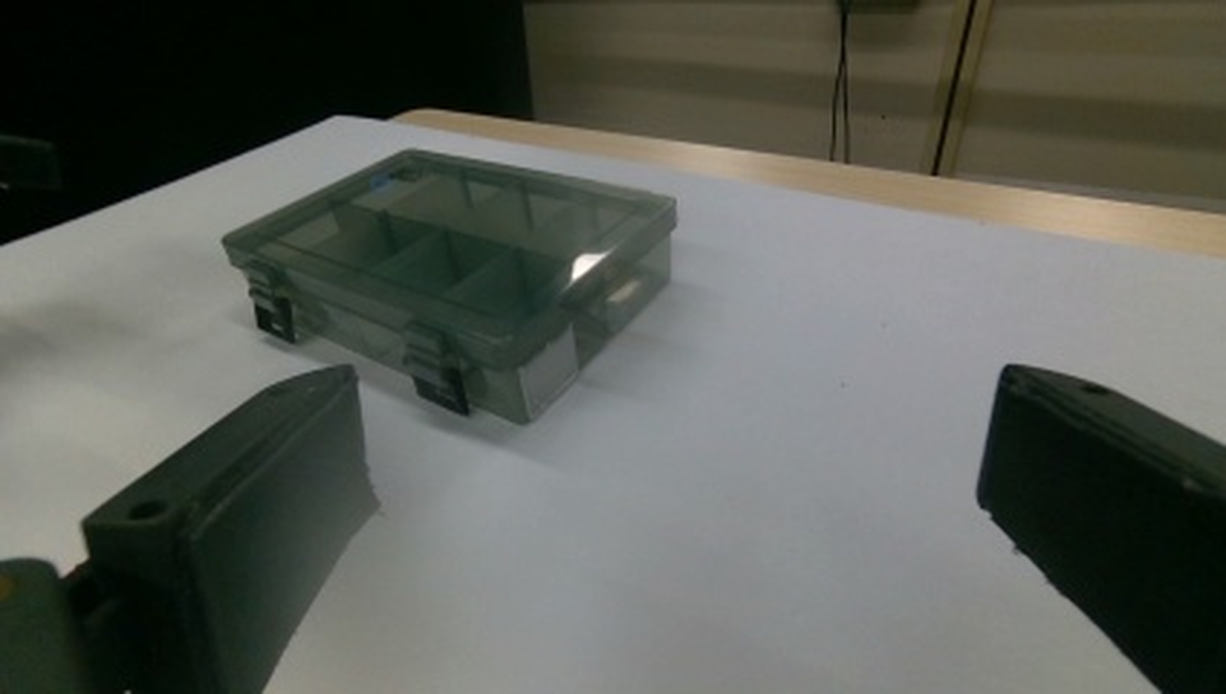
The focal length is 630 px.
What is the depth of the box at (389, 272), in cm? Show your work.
Real span ≈ 21.3 cm
Edges: (223, 243), (630, 315)
Span in the image = √((630 - 223)² + (315 - 243)²) = 413 px
Distance from the camera = focal length · real span / span in the image = 630 · 21.3 / 413 = 32.5 cm
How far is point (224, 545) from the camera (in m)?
0.060
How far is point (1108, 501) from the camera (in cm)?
7.1
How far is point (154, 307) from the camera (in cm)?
36.4
